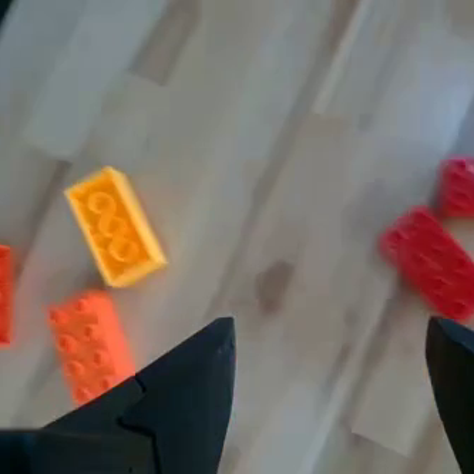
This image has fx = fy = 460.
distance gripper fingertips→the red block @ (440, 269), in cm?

Around 15.3 cm, I'd say.

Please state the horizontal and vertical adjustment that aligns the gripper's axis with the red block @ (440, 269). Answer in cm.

You'd move 6.9 cm right and 3.7 cm down.

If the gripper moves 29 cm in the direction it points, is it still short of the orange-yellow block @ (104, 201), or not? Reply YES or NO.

NO

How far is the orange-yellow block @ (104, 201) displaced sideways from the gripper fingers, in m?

Maybe 0.122 m left.

